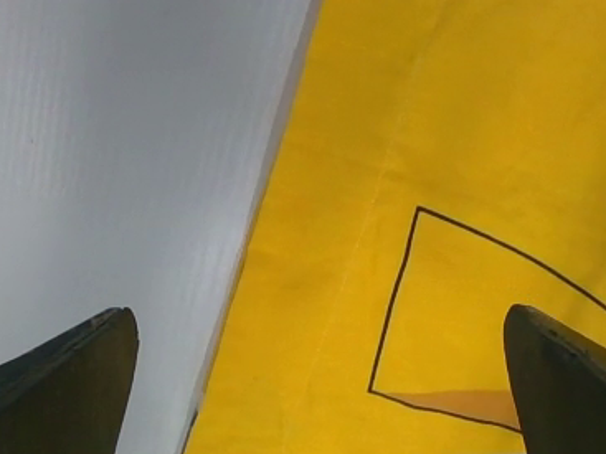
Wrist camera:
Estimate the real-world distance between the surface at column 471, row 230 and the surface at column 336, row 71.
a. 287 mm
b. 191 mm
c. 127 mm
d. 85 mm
d
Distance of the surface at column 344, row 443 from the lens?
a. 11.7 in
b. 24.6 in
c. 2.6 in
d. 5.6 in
a
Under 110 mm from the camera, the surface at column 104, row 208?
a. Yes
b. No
b
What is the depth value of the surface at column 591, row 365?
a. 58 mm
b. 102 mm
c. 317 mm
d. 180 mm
b
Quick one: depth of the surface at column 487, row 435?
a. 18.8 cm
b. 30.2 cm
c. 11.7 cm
b
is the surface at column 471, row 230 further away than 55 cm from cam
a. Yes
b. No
b
